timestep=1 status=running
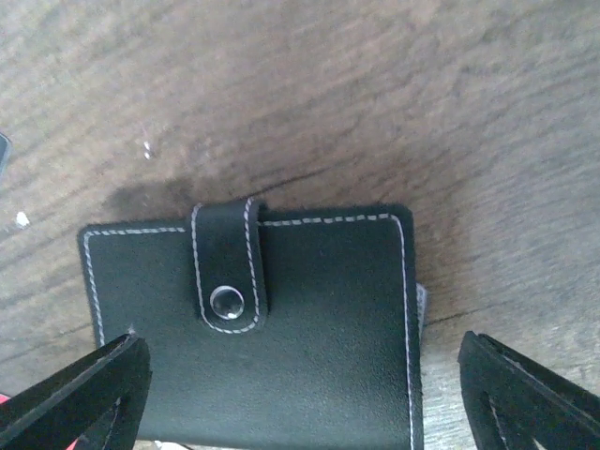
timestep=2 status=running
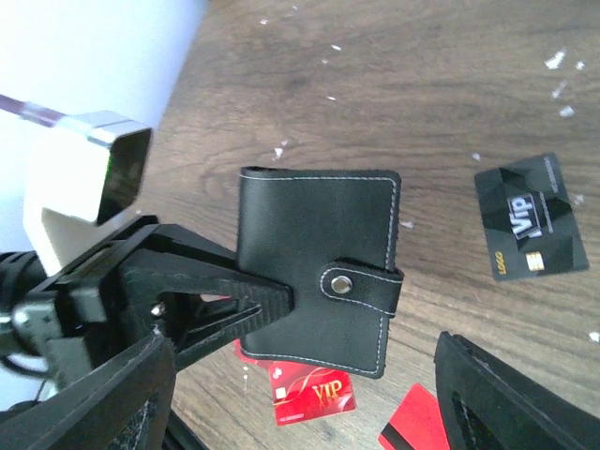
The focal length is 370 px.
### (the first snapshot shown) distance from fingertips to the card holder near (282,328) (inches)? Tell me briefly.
It's 0.6 inches.

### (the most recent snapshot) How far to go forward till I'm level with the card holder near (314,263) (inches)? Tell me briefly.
Around 3.2 inches to go.

